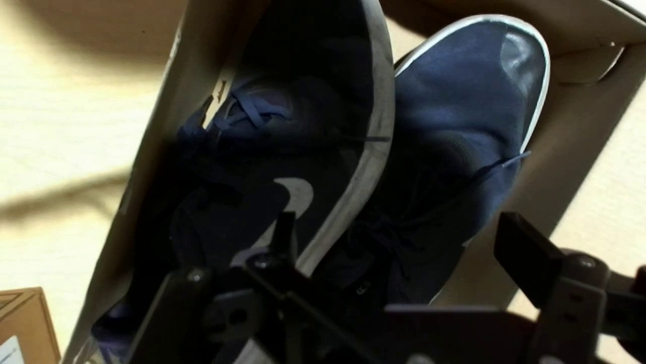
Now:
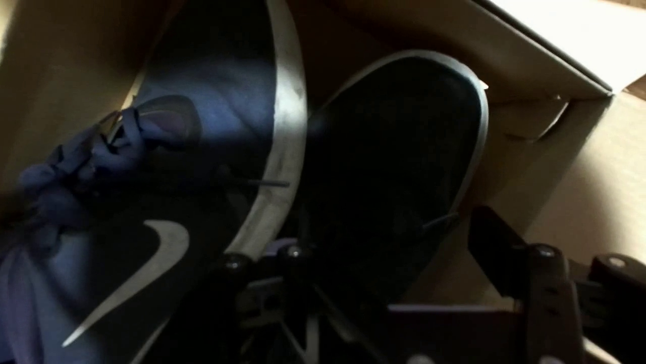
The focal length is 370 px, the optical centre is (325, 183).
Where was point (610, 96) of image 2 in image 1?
out of view
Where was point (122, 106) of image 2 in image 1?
[214, 91]
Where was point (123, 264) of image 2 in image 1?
[264, 214]
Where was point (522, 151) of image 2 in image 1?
[578, 96]
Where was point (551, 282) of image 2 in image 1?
on the gripper
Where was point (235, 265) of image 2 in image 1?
on the gripper
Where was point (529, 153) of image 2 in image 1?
[586, 96]
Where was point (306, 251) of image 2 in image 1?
on the gripper
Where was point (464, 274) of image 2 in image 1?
[537, 204]
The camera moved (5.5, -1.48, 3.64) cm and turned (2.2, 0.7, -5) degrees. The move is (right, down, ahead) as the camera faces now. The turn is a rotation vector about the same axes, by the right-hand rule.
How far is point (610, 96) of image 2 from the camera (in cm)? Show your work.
In image 1: out of view, so can't triangulate
Depth by eye ≈ 15.6 cm
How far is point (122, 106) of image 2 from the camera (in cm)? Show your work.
In image 1: (214, 91)
Lens distortion: small
Corrected for the turn = (214, 91) rotated by (-2.2, -0.7, 5) degrees = (218, 96)
Disparity in x = 218 - 122 = 96 px
Pixels from centre = 218 - 325 = -107 px
Depth = (focal length · move right - pixels from centre · move ahead) / disparity = (370 · 5.5 - (-107) · 3.64) / 96 = (2035 - (-389.48)) / 96 = 2424.48 / 96 = 25.3 cm
